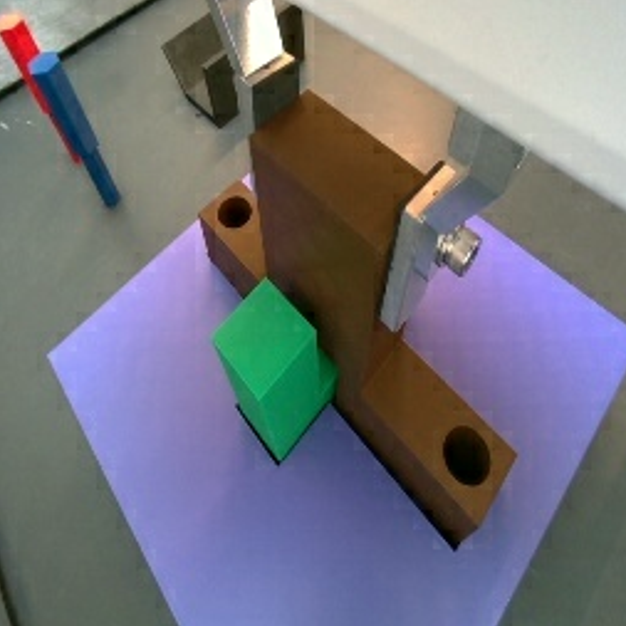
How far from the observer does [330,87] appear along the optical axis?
1.294 ft

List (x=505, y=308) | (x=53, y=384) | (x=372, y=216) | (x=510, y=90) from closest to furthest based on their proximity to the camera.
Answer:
(x=510, y=90) < (x=372, y=216) < (x=505, y=308) < (x=53, y=384)

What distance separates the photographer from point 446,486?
16.0cm

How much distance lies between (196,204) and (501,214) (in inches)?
9.99

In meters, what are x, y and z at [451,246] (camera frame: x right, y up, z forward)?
(0.040, 0.015, 0.113)

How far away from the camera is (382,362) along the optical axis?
0.182 meters

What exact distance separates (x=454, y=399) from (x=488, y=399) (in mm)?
25

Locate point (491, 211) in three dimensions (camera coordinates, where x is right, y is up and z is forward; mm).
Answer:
(142, 61, 310)

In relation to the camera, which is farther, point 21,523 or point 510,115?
point 21,523

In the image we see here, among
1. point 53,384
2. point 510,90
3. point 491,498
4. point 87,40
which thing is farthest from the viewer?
point 87,40

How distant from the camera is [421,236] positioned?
0.113 m

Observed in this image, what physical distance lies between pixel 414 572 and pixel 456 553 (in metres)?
0.019

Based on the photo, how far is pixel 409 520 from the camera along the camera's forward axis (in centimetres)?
17.0

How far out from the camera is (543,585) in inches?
7.94

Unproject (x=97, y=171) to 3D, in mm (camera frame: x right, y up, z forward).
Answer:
(-182, 89, 322)

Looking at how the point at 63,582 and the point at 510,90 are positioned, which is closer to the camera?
the point at 510,90

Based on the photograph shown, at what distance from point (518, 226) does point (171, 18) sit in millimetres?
445

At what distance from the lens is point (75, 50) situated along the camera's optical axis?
0.467 meters

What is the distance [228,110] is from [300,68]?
9.1 centimetres

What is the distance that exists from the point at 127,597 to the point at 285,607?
0.110 m

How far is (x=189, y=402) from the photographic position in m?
0.201

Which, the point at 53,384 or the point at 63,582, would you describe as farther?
the point at 53,384

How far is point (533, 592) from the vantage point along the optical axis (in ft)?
0.658
